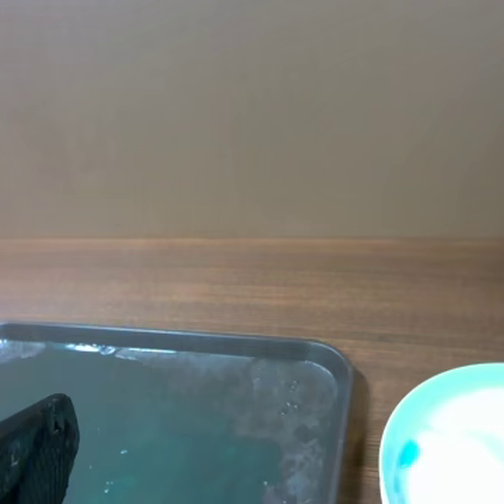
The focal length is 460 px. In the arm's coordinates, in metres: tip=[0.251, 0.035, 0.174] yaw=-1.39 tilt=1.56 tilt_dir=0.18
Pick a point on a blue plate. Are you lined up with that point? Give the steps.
Blue plate: pixel (447, 462)
Going straight down, the gripper lands: below the picture
Offset right in the picture ~ 0.080 m
Offset up in the picture ~ 0.131 m
Picture right, in the arm's axes = (cos(yaw), sin(yaw)) = (cos(-1.39), sin(-1.39)) = (0.180, -0.984)
Picture up, in the arm's axes = (-sin(yaw), cos(yaw)) = (0.984, 0.180)
Move = offset right * picture right + offset up * picture up = 0.080 * (0.180, -0.984) + 0.131 * (0.984, 0.180) = (0.143, -0.055) m
New position = tip + move = (0.251, 0.035) + (0.143, -0.055) = (0.394, -0.020) m
Length of the move = sqrt(0.143**2 + (-0.055)**2) = 0.153 m
Lined up (within 0.02 m)? 0.153 >= 0.02, so no
